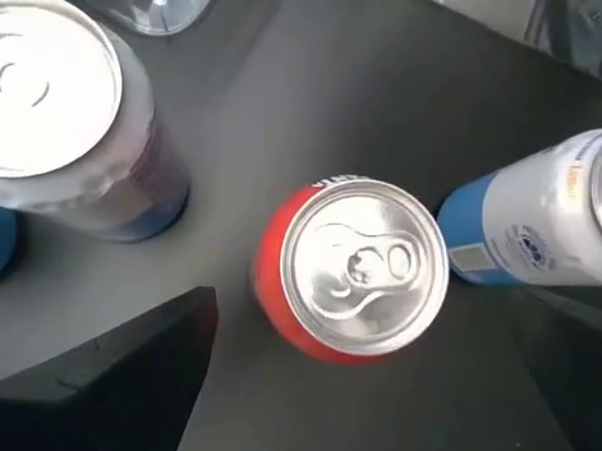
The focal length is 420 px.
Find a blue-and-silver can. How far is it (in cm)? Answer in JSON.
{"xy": [589, 216], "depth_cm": 14.9}
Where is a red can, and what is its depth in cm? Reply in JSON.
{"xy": [352, 266], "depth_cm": 12.1}
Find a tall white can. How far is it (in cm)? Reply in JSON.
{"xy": [36, 123], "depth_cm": 10.8}
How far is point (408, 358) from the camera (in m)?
0.25
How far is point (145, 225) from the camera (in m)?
0.20
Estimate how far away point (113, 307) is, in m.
0.22
